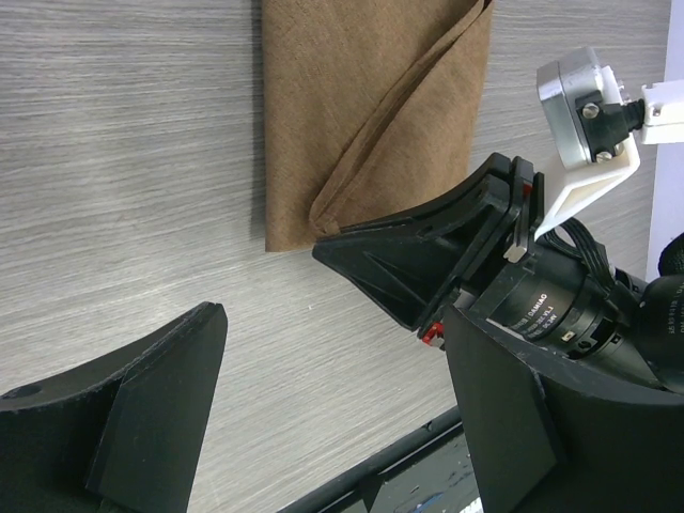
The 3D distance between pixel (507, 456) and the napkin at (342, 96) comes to 29 cm.
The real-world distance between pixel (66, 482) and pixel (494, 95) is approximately 45 cm.
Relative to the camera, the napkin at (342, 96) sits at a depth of 33 cm.
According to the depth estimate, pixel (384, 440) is 42 cm from the camera.
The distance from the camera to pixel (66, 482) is 6 cm.
